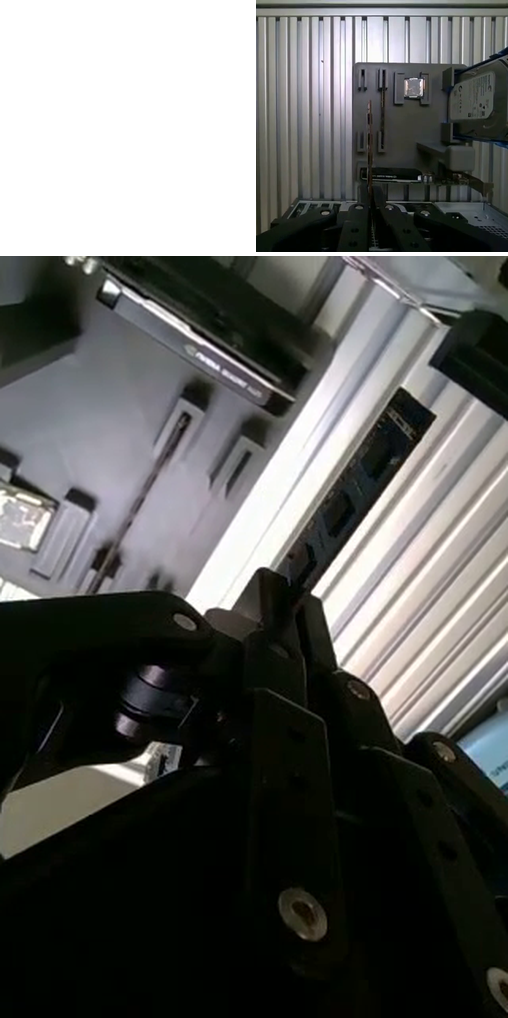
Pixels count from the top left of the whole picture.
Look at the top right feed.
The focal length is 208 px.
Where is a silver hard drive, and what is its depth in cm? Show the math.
Location: (481, 101)
Edges: (483, 139), (486, 64)
Size in pixels = √((486 − 483)² + (139 − 64)²) = 75 px
Real size ≈ 9.8 cm
Depth = focal length × real size ÷ size in pixels = 208 × 9.8 ÷ 75 = 27.2 cm
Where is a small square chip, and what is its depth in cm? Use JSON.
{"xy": [413, 88], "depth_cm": 36.3}
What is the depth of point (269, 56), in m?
0.38
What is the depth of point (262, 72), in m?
0.38
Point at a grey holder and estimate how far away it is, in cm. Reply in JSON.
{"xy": [397, 130], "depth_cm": 37.4}
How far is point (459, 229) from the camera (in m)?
0.09
